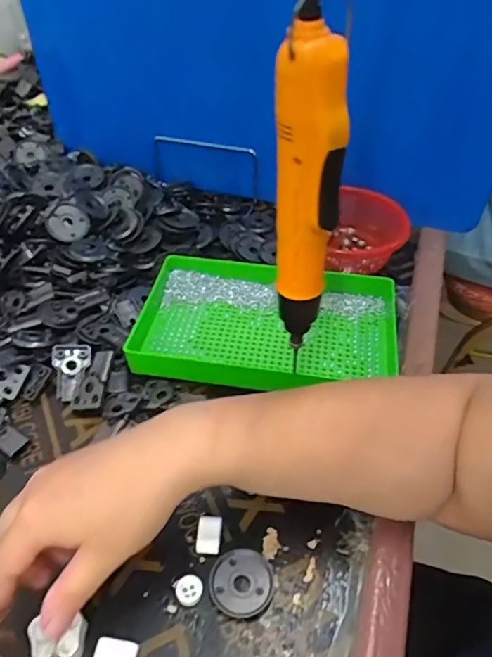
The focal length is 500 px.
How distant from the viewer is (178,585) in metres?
0.346

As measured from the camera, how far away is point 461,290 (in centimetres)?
98.0

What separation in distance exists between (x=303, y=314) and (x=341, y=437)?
9.1cm

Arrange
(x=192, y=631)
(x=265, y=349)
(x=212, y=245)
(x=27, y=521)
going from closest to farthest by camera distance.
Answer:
1. (x=27, y=521)
2. (x=192, y=631)
3. (x=265, y=349)
4. (x=212, y=245)

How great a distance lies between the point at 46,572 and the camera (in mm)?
330

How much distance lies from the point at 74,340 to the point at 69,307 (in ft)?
0.130

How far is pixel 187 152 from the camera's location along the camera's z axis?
0.676 meters

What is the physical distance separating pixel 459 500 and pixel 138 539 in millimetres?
213

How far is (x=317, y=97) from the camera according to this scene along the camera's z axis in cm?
24.9

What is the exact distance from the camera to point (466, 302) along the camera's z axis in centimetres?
99.5

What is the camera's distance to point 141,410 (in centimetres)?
44.7

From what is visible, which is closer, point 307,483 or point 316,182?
point 316,182

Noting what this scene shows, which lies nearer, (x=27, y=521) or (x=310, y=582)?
(x=27, y=521)

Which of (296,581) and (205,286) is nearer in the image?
(296,581)

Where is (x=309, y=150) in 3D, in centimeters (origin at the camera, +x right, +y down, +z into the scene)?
(3.5, -9.7, 27.3)

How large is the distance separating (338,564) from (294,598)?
4.0 centimetres

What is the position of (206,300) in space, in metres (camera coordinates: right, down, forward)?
(-0.042, -0.031, 0.538)

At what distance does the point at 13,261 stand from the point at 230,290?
230 mm

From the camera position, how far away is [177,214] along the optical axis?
0.595m

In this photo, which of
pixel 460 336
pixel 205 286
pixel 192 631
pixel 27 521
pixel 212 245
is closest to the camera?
pixel 27 521

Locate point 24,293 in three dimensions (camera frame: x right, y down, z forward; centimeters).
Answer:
(-23.5, -3.7, 53.0)

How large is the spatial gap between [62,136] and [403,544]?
2.273 feet

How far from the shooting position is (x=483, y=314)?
0.990 m
